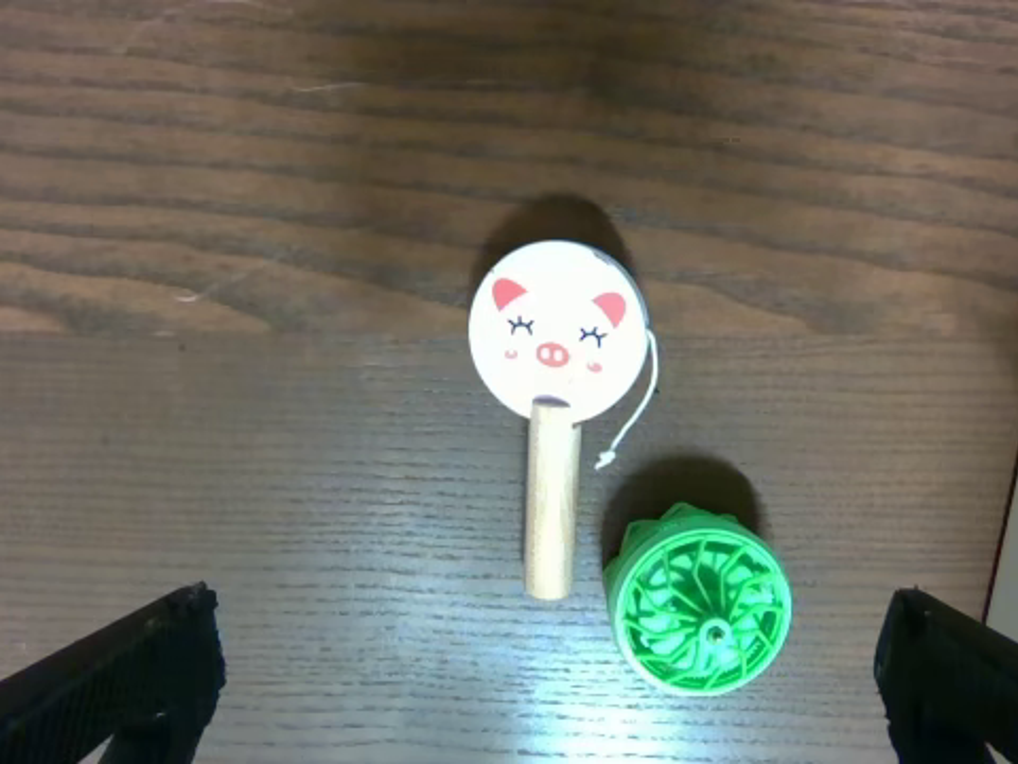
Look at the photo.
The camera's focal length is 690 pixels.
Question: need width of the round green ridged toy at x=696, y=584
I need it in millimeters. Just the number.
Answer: 50

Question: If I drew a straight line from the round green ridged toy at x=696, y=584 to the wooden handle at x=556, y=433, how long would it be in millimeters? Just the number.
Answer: 57

